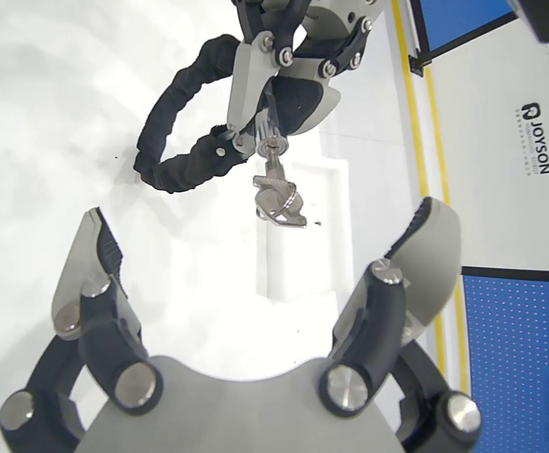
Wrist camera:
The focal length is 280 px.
### Can you see whether point (41, 350) or point (529, 436) is farther from the camera?
a. point (529, 436)
b. point (41, 350)
a

### Say whether point (21, 5) sits closer to the lens than point (455, 83) does.
a. Yes
b. No
a

### Estimate the camera's range to point (181, 45).
a. 16.1 inches
b. 9.9 inches
c. 26.1 inches
a

### How much distance lies between point (310, 102) and point (181, 45), point to point?
a. 8.0 inches
b. 4.3 inches
c. 14.7 inches
d. 2.3 inches
c

### How far is point (12, 34) from me, looking through this camera?
a. 11.1 inches
b. 6.8 inches
a

### the depth at point (310, 102)?
a. 6.2 inches
b. 4.3 inches
a

